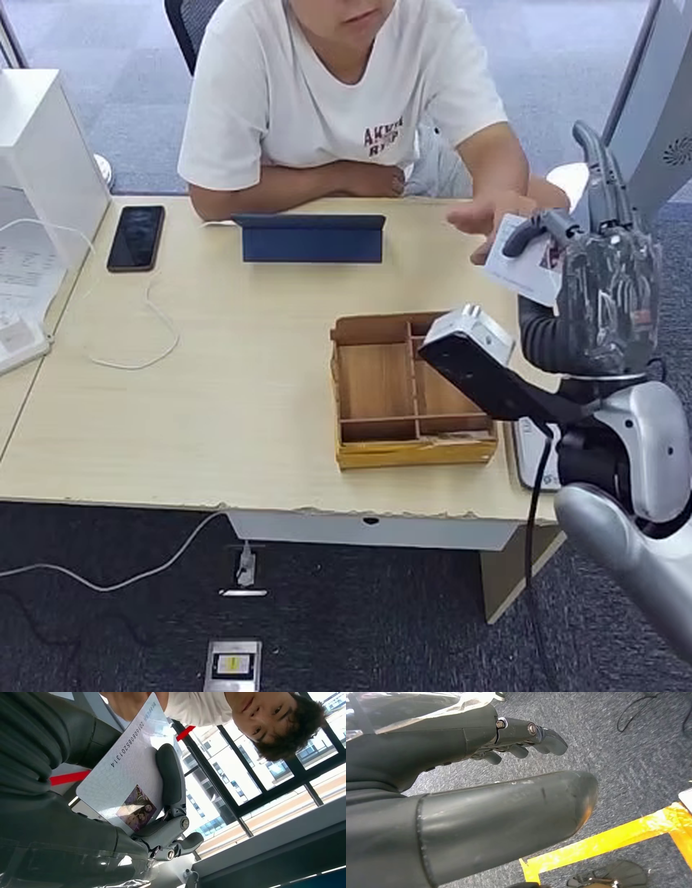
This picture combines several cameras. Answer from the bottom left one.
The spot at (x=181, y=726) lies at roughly 10 feet from the camera.
